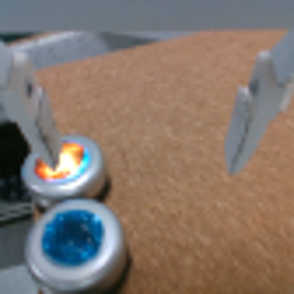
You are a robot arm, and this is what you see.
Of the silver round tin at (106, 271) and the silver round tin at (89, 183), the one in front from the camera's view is the silver round tin at (106, 271).
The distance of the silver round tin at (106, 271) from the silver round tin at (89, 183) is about 8 cm.
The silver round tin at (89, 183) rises 4 cm from the tabletop.
